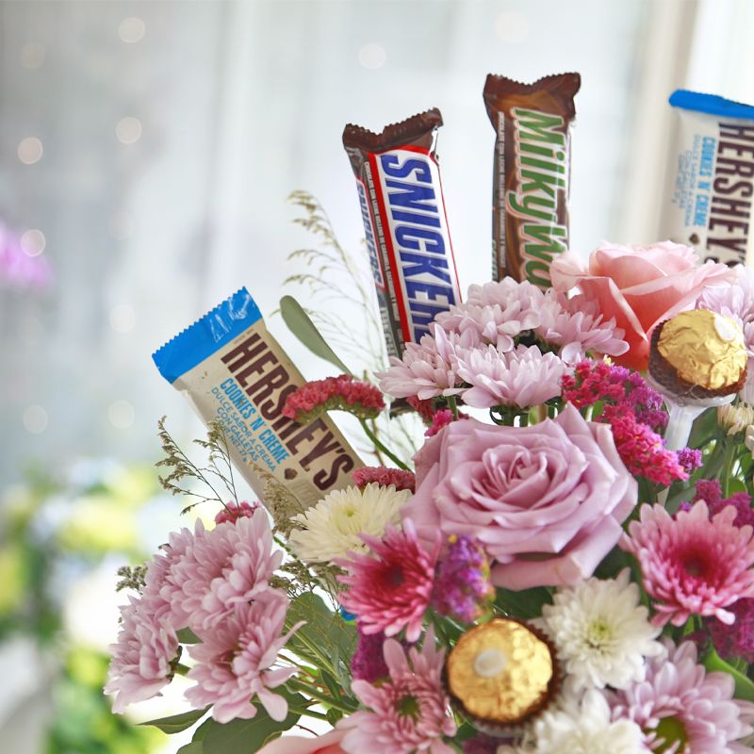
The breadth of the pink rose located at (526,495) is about 6.5cm.
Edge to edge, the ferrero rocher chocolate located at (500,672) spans 3.1cm.
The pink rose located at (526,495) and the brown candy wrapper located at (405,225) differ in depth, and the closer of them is the pink rose.
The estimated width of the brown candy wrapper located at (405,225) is 3.4cm.
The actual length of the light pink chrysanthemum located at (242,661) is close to 4.5cm.
